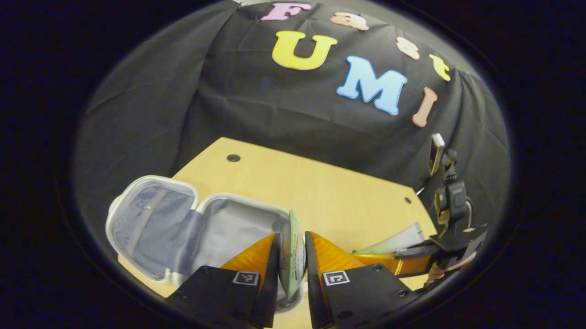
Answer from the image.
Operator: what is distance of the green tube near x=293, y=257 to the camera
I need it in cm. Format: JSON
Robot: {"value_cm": 7.9}
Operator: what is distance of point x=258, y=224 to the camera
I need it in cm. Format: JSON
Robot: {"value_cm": 33.6}
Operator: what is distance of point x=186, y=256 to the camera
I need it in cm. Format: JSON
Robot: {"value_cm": 18.4}
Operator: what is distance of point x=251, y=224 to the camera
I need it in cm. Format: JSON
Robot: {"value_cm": 33.5}
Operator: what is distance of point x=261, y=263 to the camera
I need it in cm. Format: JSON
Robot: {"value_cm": 7.1}
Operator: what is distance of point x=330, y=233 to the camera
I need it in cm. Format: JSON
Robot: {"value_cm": 39.1}
